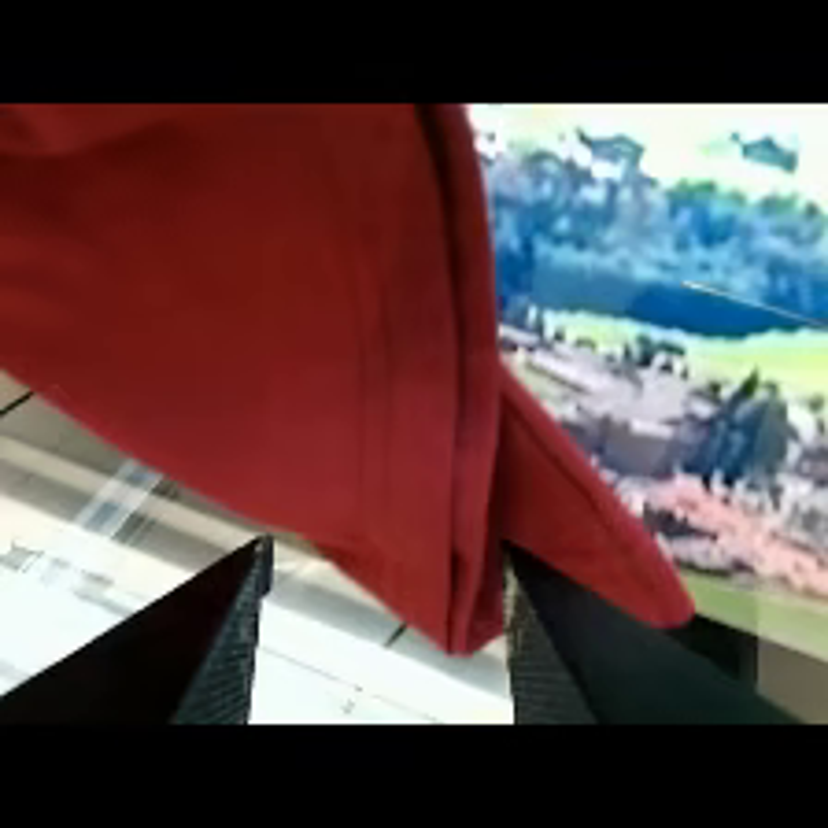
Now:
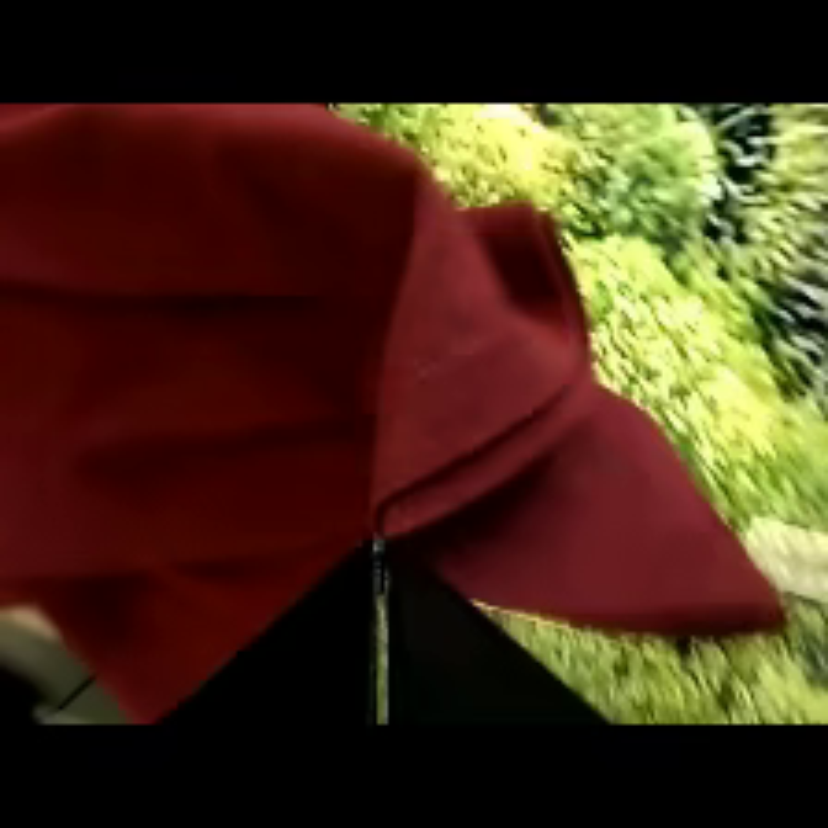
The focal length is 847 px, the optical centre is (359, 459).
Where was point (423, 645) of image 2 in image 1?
on the gripper
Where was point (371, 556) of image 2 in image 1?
on the gripper
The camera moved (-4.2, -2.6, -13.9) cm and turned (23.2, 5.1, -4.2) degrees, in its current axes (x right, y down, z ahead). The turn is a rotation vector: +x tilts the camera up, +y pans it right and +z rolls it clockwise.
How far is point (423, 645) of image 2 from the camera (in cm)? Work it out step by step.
In image 1: it moves with the camera, so can't triangulate
Depth by eye: about 12.0 cm
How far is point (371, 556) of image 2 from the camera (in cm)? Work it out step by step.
In image 1: it moves with the camera, so can't triangulate
Depth by eye: about 15.4 cm
